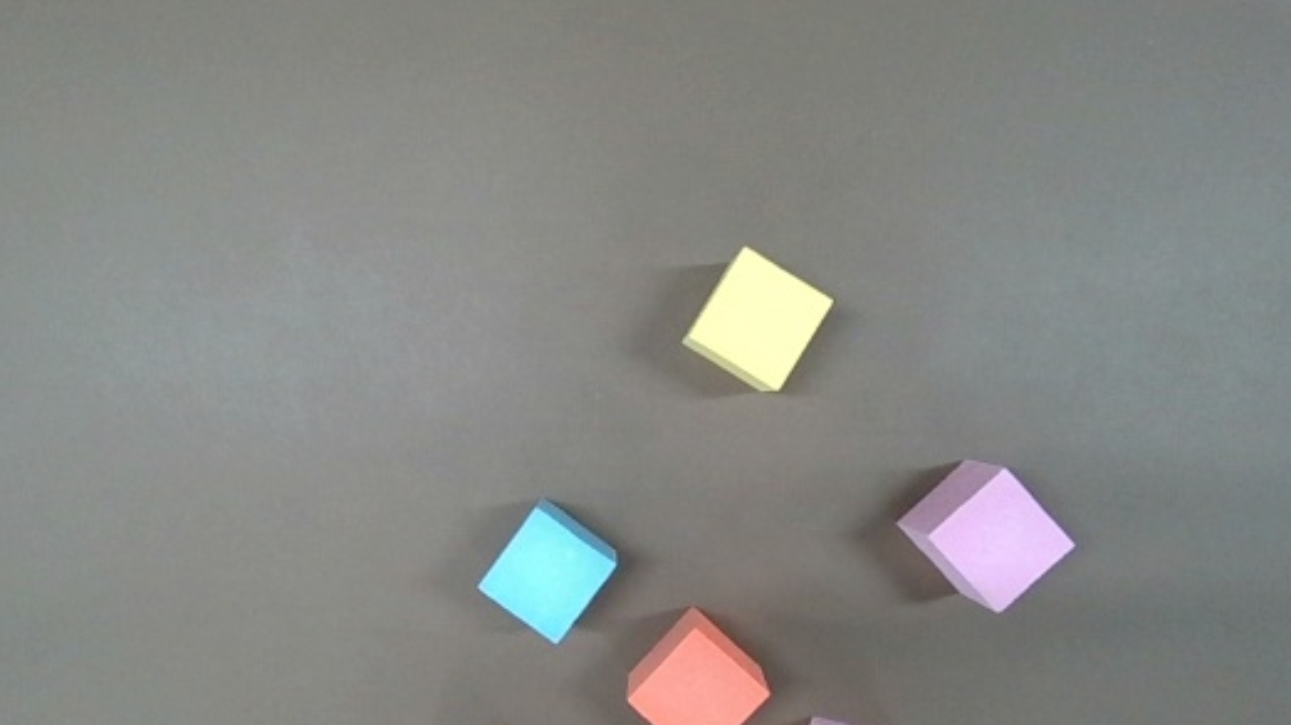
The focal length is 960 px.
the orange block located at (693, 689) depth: 22 inches.
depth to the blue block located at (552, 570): 22 inches.
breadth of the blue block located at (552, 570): 2 inches.
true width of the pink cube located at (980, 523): 3 inches.
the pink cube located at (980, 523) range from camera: 22 inches.
